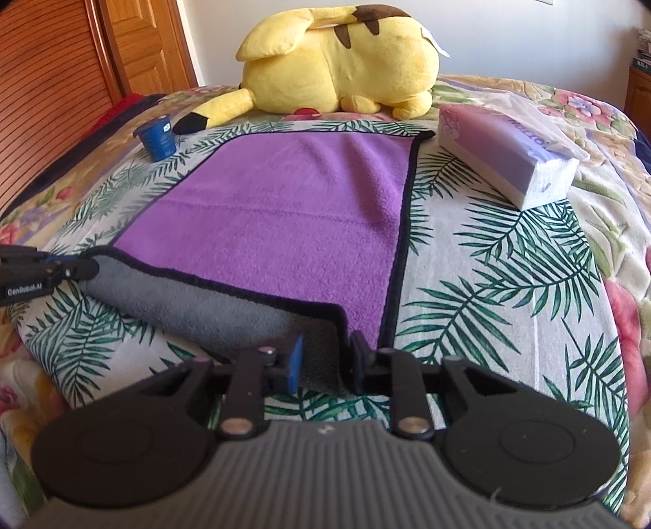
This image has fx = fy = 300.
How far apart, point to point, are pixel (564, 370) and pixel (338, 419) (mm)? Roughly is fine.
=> 136 mm
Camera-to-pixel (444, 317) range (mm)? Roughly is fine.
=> 170 mm
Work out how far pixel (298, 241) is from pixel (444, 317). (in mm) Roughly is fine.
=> 118 mm
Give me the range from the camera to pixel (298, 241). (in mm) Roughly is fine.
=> 225 mm
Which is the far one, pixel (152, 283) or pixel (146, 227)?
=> Pixel (146, 227)
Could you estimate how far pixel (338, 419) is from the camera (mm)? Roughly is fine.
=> 133 mm
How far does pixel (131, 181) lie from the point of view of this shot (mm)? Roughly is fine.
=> 379 mm
